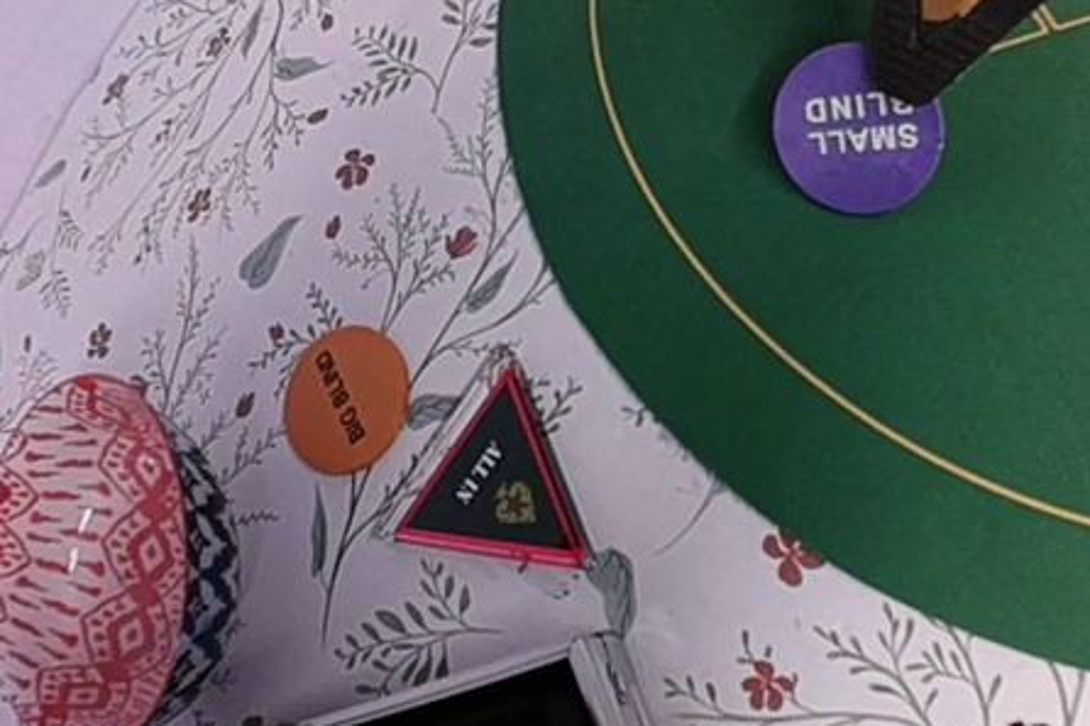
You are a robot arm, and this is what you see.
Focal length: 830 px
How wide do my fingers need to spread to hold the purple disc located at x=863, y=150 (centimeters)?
Close to 4.7 cm.
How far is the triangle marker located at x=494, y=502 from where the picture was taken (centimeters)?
About 22.7 cm.
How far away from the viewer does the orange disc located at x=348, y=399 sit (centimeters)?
It's roughly 25.2 cm from the lens.
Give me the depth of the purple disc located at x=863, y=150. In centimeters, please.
The camera is 21.4 cm from the purple disc located at x=863, y=150.
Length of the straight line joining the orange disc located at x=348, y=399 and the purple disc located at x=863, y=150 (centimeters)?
Best guess: 17.2 cm.
